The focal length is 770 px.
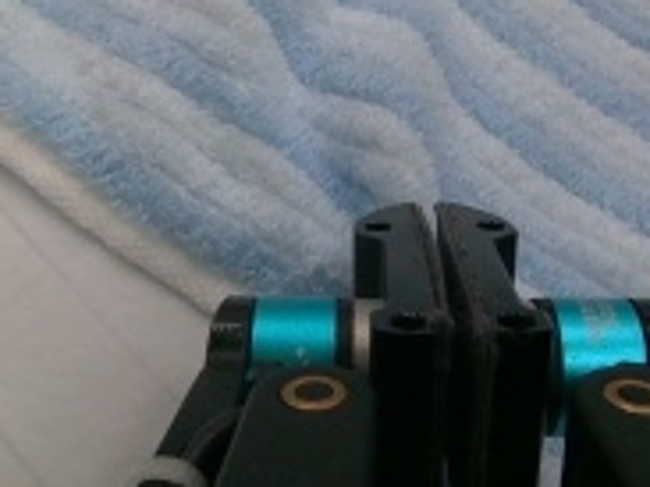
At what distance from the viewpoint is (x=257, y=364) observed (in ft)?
0.27

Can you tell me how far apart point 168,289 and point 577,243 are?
6.4cm

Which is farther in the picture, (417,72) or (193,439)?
(417,72)

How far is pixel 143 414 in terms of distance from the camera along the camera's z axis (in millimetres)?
104

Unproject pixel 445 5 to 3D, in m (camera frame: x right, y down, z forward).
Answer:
(0.023, -0.046, 0.146)

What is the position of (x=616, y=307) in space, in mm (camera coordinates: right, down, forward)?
(32, 7, 82)

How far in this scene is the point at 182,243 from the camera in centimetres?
11.7

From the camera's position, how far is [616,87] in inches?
5.49

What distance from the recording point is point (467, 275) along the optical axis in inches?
3.29

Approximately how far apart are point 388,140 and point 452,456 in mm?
60

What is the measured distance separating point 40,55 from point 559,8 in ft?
0.32

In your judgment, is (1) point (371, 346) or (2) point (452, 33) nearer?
(1) point (371, 346)

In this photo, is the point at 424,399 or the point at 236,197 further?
the point at 236,197

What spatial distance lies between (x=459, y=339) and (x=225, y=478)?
3.1 cm

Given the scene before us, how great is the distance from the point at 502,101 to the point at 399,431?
0.251ft

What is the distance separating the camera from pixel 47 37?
0.438 ft

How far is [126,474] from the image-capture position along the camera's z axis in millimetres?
98

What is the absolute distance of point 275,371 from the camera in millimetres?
74

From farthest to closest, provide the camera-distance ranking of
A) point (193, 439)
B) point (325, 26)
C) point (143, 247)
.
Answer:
point (325, 26)
point (143, 247)
point (193, 439)

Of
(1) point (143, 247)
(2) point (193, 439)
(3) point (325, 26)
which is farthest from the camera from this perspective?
(3) point (325, 26)

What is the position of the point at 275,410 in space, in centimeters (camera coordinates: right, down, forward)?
(-0.4, 1.5, 6.9)

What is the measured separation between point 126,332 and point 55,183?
29mm

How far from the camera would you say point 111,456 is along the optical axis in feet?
0.33
